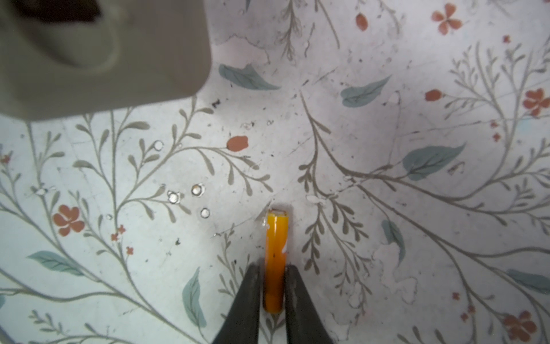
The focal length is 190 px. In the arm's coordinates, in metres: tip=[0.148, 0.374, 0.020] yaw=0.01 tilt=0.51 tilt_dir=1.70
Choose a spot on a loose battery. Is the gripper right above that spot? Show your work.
Loose battery: pixel (276, 238)
Where the gripper would land: (270, 277)
Offset right in the picture ≈ 0.003 m
Offset up in the picture ≈ 0.019 m
Picture right, in the arm's axes = (cos(yaw), sin(yaw)) = (cos(0.01), sin(0.01)) = (1.000, 0.010)
Picture up, in the arm's axes = (-sin(yaw), cos(yaw)) = (-0.010, 1.000)
Move = offset right × picture right + offset up × picture up = 0.003 × (1.000, 0.010) + 0.019 × (-0.010, 1.000) = (0.003, 0.019) m
New position = tip + move = (0.148, 0.374) + (0.003, 0.019) = (0.151, 0.393) m
Distance to move = √(0.003² + 0.019²) = 0.019 m
Lined up (within 0.02 m)? 0.019 < 0.02, so yes
